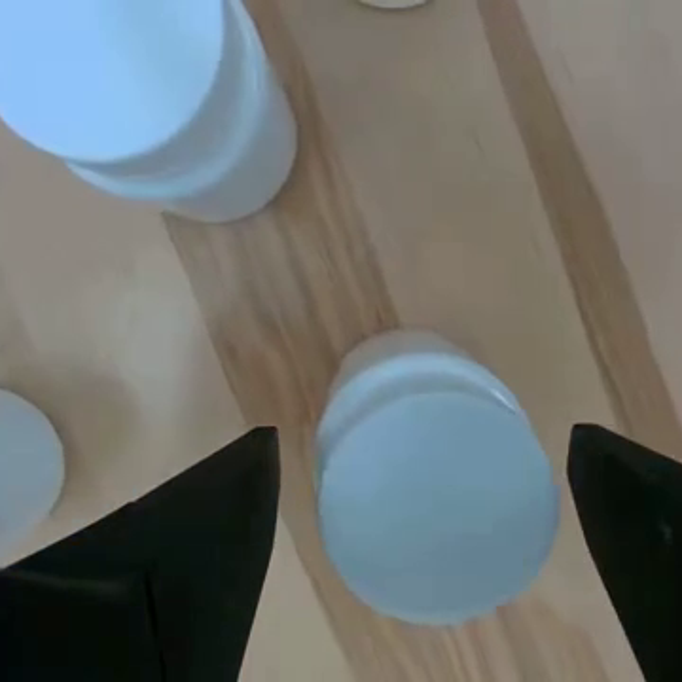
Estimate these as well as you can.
I need the width of the white cap near (436, 499). Give it in cm. Leave out the unit. -> 3.4
What is the true 3D distance from the white cap near (436, 499) to the bottle near (129, 84)? Give it in cm. Leave out the unit. -> 7.0
